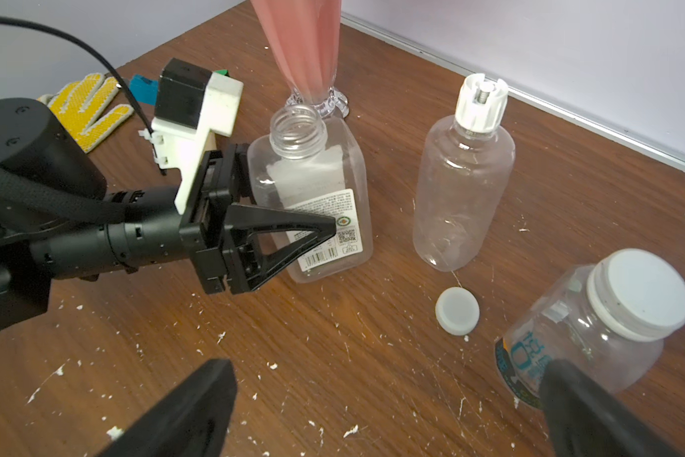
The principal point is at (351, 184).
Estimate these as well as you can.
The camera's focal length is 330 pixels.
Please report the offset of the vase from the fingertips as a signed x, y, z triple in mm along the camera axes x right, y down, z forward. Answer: (-79, -213, 255)
